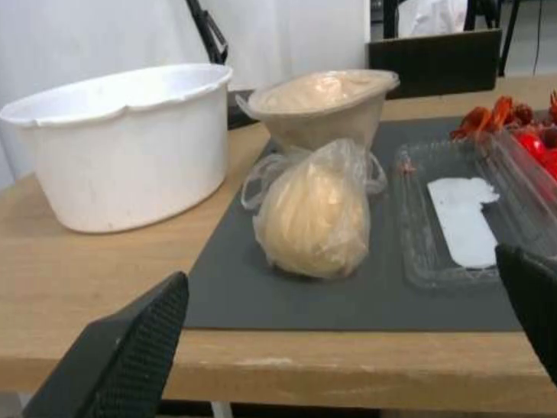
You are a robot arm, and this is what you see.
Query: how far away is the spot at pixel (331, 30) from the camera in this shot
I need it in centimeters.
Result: Around 72.9 centimeters.
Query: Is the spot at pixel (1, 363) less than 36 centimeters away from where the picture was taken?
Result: yes
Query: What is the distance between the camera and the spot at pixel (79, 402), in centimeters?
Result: It's 7.1 centimeters away.
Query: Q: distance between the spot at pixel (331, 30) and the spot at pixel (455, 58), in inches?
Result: Straight line: 9.2 inches.
